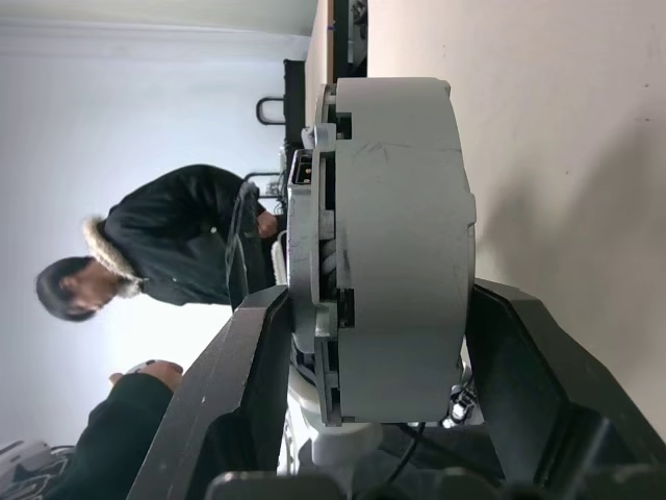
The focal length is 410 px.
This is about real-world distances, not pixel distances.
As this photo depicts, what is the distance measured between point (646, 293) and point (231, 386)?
0.14m

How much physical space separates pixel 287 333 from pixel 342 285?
0.063ft

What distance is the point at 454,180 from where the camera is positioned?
0.09 m

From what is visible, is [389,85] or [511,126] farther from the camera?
[511,126]

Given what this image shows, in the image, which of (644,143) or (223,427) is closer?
(223,427)

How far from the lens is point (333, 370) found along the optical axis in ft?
0.32

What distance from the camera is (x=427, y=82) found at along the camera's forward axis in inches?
4.32

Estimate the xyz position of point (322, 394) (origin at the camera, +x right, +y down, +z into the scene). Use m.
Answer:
(-0.002, 0.035, 0.101)

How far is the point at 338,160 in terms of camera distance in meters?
0.09

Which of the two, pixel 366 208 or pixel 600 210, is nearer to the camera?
pixel 366 208

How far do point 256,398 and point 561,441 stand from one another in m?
0.05

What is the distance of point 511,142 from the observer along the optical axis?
0.700ft

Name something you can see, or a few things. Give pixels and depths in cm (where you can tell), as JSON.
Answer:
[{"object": "dark jacket", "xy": [177, 251]}, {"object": "motor housing", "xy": [401, 239], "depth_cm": 8.3}]

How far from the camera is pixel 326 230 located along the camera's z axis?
8.6 centimetres

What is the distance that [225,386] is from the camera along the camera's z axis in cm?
6.4

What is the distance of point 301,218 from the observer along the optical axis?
0.09 metres

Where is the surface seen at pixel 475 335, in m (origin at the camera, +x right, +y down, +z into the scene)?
(0.032, 0.019, 0.091)

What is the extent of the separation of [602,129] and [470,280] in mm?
111
